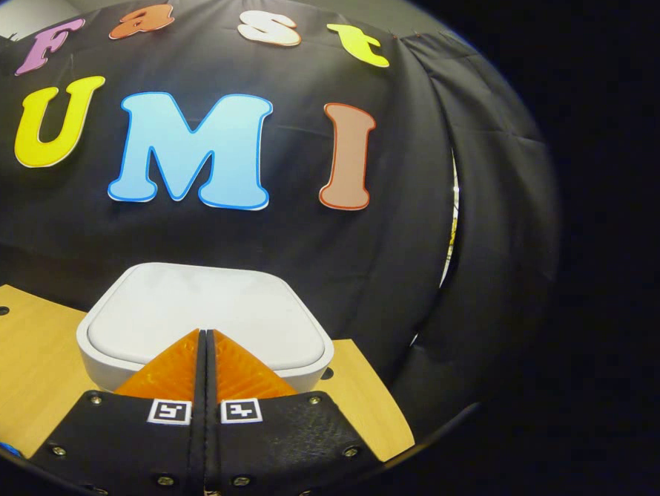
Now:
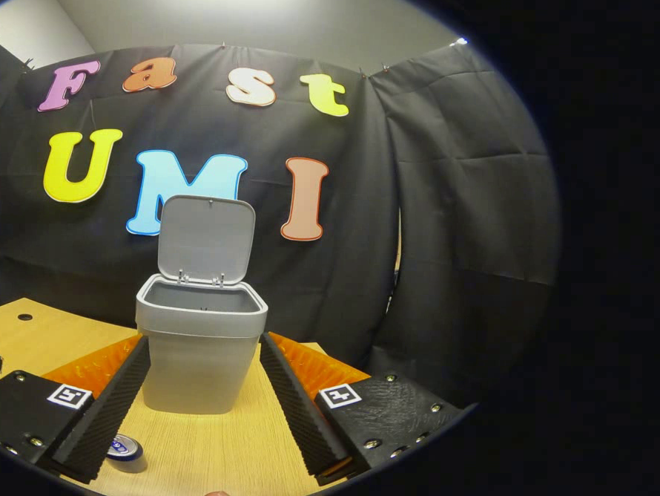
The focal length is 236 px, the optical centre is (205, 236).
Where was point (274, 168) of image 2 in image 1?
[309, 114]
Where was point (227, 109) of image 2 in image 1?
[240, 47]
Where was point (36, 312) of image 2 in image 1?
[14, 303]
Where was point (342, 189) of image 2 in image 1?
[392, 149]
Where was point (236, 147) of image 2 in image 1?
[256, 87]
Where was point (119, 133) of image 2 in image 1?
[100, 79]
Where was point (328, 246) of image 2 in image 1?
[374, 219]
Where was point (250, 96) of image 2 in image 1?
[268, 35]
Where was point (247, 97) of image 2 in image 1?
[265, 36]
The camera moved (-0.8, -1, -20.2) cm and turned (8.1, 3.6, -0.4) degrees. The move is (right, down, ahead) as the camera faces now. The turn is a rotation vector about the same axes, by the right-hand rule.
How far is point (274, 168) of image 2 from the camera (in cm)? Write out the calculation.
Same point in image 1: (309, 114)
Lens distortion: too large to triangulate
Depth by eye ~ 70.7 cm
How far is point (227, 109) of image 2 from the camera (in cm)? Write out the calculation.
Same point in image 1: (240, 47)
Lens distortion: too large to triangulate
Depth by eye ~ 71.1 cm
